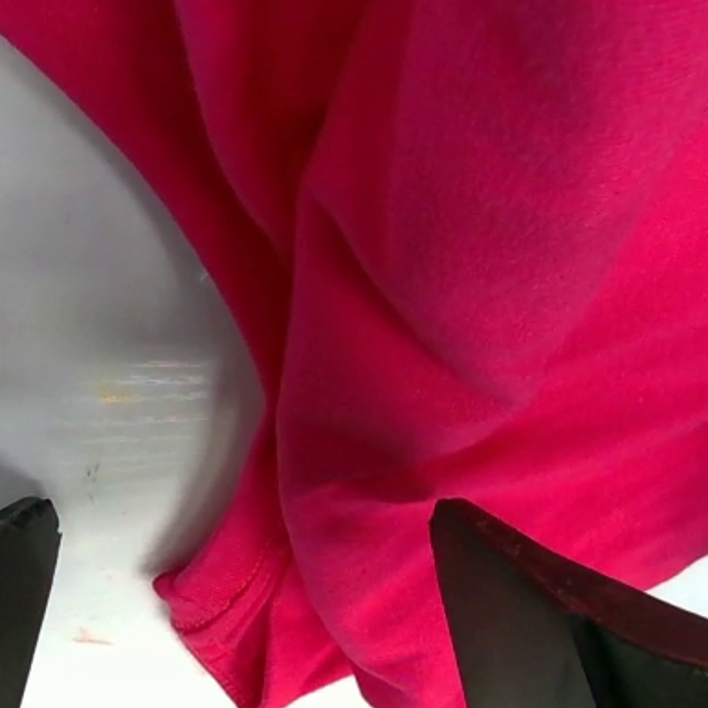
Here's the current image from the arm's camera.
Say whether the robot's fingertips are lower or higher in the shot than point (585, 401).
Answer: Lower.
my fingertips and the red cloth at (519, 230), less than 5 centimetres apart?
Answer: No.
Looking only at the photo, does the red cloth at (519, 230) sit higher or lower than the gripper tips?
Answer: Higher.
